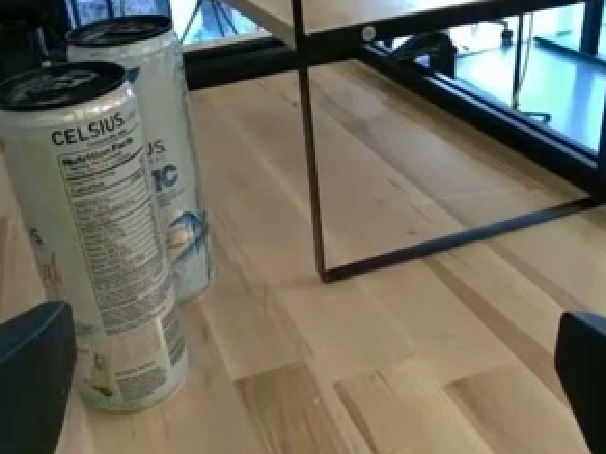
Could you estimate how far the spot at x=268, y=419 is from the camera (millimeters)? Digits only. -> 311
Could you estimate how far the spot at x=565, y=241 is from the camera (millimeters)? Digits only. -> 422
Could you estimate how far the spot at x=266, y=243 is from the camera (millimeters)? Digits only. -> 446
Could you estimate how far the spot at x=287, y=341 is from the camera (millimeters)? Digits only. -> 358
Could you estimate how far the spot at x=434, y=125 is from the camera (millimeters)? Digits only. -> 593
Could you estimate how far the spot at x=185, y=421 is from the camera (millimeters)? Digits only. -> 313
